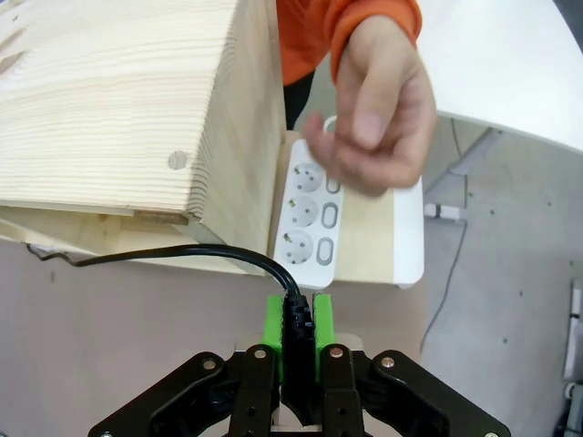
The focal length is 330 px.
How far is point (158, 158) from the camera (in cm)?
12.1
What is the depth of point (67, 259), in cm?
44.5
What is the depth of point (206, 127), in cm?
12.6
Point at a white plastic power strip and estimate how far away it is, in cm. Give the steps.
Position in the image: (308, 229)
Endpoints: (282, 209), (340, 219)
Apparent size = √((340 - 282)² + (219 - 209)²) = 59 px
Physical size ≈ 6.9 cm
Depth = focal length · physical size / apparent size = 330 · 6.9 / 59 = 38.6 cm
